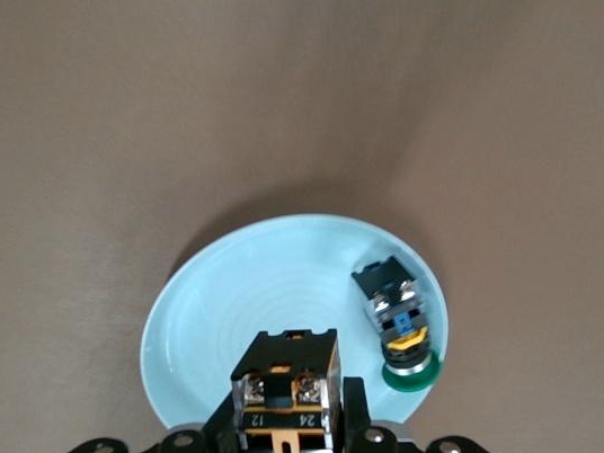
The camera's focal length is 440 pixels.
distance from the surface at x=80, y=258 to the surface at x=45, y=177 in cm? Just the number.
4.6
Let me know the depth of the surface at x=45, y=177. [cm] Just the number.
22.7
Distance of the surface at x=109, y=19 from the lens in cm? Just the number.
20.6
